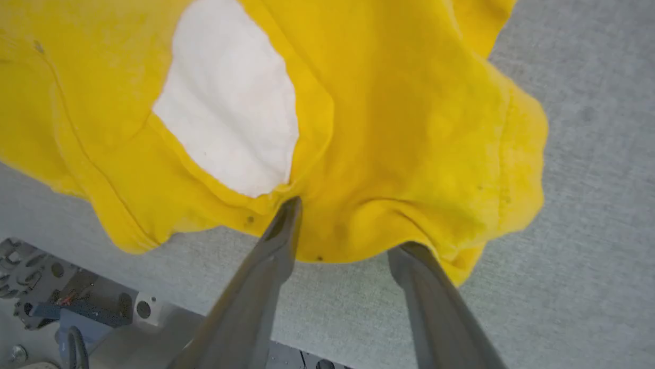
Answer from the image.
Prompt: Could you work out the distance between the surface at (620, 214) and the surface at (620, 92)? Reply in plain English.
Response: As the crow flies, the surface at (620, 214) to the surface at (620, 92) is 5 centimetres.

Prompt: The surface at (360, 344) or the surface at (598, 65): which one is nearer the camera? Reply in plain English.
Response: Of the surface at (360, 344) and the surface at (598, 65), the shallower in depth is the surface at (598, 65).

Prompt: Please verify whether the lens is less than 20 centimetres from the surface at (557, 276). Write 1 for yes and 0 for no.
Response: 1

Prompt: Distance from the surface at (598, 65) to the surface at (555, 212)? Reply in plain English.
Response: Going straight from the surface at (555, 212) to the surface at (598, 65) covers 5 centimetres.

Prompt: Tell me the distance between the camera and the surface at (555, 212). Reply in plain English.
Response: Along the camera's viewing axis, the surface at (555, 212) is 10 centimetres out.

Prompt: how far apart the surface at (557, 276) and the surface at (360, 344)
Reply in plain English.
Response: As the crow flies, the surface at (557, 276) to the surface at (360, 344) is 9 centimetres.

